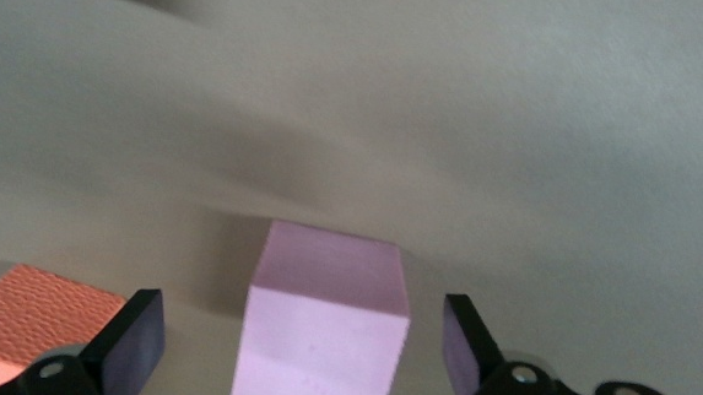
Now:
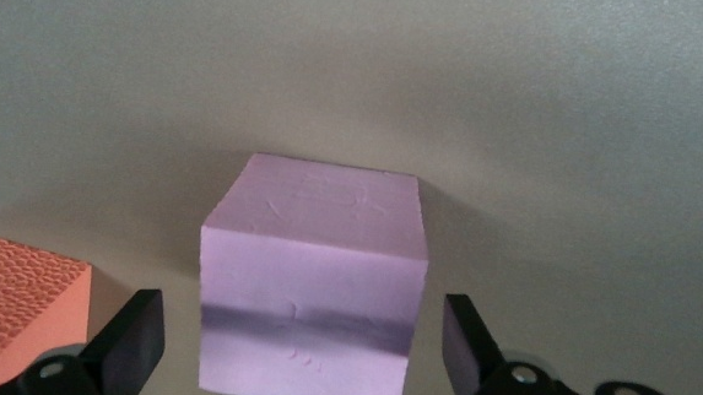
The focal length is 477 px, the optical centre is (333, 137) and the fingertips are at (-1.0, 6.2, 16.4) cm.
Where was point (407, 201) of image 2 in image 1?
[393, 268]
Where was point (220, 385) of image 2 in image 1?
out of view
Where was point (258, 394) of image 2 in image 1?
out of view
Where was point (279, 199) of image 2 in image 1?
[299, 263]
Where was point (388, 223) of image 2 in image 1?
[379, 287]
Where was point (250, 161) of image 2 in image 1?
[272, 227]
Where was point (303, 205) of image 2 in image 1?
[318, 269]
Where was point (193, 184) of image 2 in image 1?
[222, 239]
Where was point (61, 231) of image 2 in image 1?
[104, 270]
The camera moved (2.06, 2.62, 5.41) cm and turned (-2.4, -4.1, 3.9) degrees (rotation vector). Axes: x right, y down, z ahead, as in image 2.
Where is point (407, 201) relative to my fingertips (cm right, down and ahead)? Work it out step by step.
Match in image 1: (393, 268)
Lens distortion: small
Without the rotation = (393, 268) rotated by (2.4, 4.1, -3.9) degrees = (435, 243)
Parallax in y = 243 - 201 = 42 px
Pixels from centre = 243 - 137 = 106 px
Depth = (focal length * move down - pixels from centre * move ahead) / parallax = (477 * 2.62 - 106 * 5.41) / 42 = (1249.74 - 573.46) / 42 = 676.28 / 42 = 16.1 cm
Right of the camera = (x - centre x) * depth / focal length = (407 - 333) * 16.1 / 477 = 2.5 cm
Down from the camera = (y - centre y) * depth / focal length = (201 - 137) * 16.1 / 477 = 2.2 cm
From the fingertips = (right, down, depth) - fingertips = (2.5, 2.2, 16.1) - (-1.0, 6.2, 16.4) = (3.5, -4.0, -0.3) cm
Between the fingers? no
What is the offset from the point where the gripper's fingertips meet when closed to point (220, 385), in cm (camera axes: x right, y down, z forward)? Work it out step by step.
Match in image 1: out of view, so can't triangulate
Depth by eye ~ 14.7 cm
Right of the camera = (x - centre x) * depth / focal length = (220 - 333) * 14.7 / 477 = -3.5 cm
Down from the camera = (y - centre y) * depth / focal length = (385 - 137) * 14.7 / 477 = 7.6 cm
From the fingertips = (right, down, depth) - fingertips = (-3.5, 7.6, 14.7) - (-1.0, 6.2, 16.4) = (-2.5, 1.4, -1.7) cm
Between the fingers? maybe
